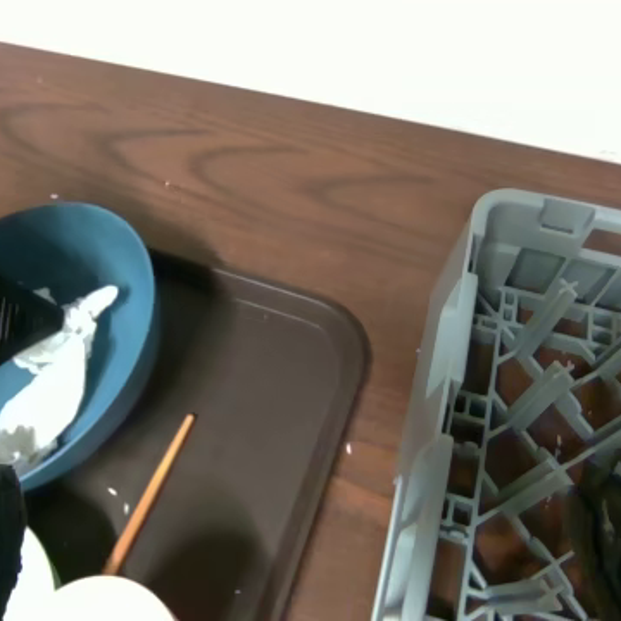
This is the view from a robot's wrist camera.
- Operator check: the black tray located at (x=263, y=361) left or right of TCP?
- left
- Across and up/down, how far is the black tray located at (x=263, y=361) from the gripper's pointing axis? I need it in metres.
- 0.018 meters left, 0.124 meters down
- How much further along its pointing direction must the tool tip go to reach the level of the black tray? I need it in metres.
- about 0.267 meters
